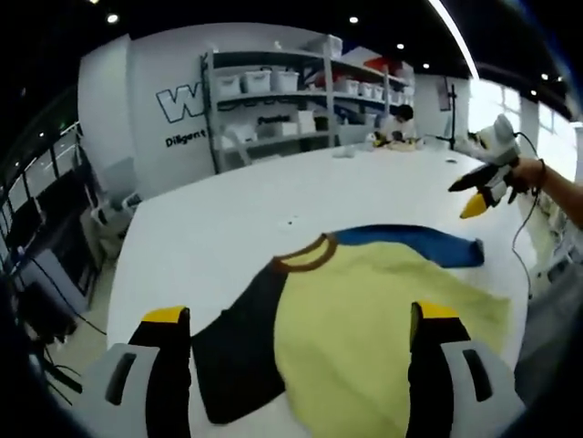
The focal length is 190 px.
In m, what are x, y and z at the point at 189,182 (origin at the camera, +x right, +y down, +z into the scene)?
(-1.380, -0.471, 2.213)

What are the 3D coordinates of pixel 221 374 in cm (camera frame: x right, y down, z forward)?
(-9.1, 19.2, 16.7)

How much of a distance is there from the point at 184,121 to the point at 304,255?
2426 millimetres

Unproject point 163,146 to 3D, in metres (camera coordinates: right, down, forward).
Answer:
(-1.618, -0.881, 1.854)

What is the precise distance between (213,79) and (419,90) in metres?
5.000

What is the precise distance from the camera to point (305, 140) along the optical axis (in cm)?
275.7

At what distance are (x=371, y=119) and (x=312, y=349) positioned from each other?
3.530 metres

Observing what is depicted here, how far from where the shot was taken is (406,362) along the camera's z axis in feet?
0.539

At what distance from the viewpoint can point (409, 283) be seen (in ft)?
0.903

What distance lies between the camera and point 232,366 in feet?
0.585

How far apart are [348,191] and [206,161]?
87.17 inches

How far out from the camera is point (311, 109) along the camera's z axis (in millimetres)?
2836

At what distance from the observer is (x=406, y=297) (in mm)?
254

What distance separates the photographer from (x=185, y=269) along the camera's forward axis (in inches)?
13.61

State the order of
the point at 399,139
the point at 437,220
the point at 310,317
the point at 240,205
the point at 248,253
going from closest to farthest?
the point at 310,317 < the point at 248,253 < the point at 437,220 < the point at 240,205 < the point at 399,139

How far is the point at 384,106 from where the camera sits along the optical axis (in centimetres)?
290.9

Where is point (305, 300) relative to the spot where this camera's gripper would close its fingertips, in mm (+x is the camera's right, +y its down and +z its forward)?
(18, 72, 147)

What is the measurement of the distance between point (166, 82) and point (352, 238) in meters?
2.644

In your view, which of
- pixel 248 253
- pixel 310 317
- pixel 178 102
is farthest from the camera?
pixel 178 102

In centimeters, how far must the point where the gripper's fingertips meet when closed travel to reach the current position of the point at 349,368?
15.4

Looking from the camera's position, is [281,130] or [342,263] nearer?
[342,263]

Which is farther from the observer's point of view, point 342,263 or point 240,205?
point 240,205

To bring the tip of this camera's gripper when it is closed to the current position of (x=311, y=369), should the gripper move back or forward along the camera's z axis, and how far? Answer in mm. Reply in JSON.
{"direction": "forward", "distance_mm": 52}

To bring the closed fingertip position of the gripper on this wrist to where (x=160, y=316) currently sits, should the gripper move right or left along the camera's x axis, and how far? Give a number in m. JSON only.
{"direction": "left", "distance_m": 0.070}

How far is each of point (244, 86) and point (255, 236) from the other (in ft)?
6.536

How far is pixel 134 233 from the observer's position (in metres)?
0.483

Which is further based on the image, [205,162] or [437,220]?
[205,162]
